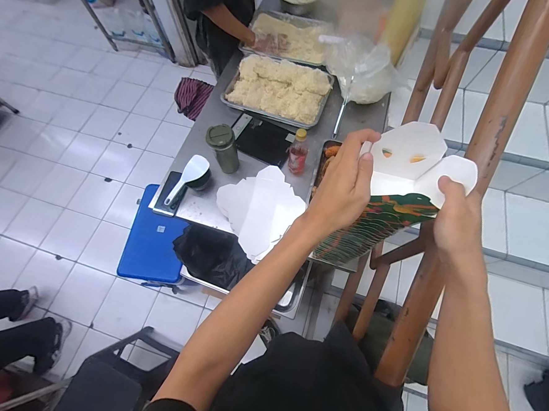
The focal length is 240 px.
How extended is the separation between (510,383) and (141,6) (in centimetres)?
325.7

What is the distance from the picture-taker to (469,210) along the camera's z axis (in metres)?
0.285

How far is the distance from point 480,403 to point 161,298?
1.533m

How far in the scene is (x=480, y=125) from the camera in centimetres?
38.3

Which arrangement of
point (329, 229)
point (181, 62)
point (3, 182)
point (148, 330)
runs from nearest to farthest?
1. point (329, 229)
2. point (148, 330)
3. point (3, 182)
4. point (181, 62)

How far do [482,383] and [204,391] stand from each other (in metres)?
0.332

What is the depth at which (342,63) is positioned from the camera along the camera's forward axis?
0.904 m

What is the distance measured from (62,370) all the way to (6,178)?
52.27 inches

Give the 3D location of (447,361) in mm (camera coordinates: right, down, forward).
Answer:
(227, 205, 315)

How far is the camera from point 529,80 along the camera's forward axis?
0.353 meters

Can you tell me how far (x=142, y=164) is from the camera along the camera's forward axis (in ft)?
5.948

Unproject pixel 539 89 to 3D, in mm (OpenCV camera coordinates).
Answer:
(974, -425, 880)

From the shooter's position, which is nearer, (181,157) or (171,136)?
(181,157)

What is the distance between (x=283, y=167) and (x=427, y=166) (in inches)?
20.81

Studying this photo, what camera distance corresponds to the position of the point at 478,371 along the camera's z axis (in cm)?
28.5

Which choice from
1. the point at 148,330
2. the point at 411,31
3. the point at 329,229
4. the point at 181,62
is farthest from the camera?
the point at 181,62

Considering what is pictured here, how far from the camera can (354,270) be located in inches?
28.25

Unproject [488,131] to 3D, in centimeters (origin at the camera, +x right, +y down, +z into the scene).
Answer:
(33.1, -11.4, 37.1)

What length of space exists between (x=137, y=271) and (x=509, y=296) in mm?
1786

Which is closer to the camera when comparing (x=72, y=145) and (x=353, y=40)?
(x=353, y=40)

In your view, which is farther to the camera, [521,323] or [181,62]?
[181,62]

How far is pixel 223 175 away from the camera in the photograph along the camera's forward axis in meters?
0.816

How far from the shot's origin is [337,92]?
3.028 feet
